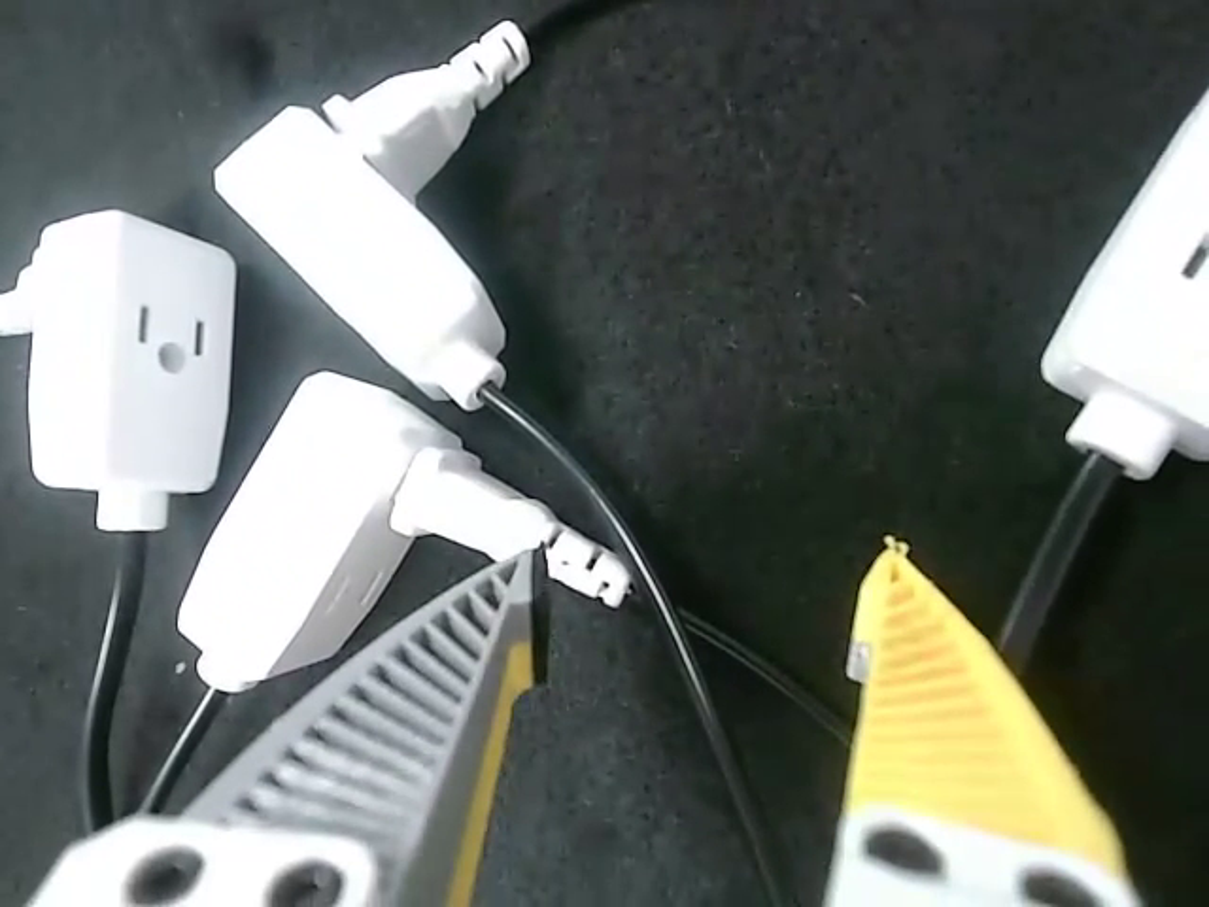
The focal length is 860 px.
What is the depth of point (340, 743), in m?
0.087
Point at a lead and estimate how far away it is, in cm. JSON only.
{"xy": [671, 615], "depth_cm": 13.2}
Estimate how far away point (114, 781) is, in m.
0.168
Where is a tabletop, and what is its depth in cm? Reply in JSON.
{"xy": [794, 227], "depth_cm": 14.4}
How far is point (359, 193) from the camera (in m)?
0.139
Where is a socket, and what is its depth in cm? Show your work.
Location: (131, 348)
Opposite edges: (106, 529), (122, 212)
Size in pixels = sqrt((122 - 106)^2 + (529 - 212)^2) = 317 px
True size: about 5.6 cm
Depth = focal length * true size / size in pixels = 860 * 5.6 / 317 = 15.2 cm
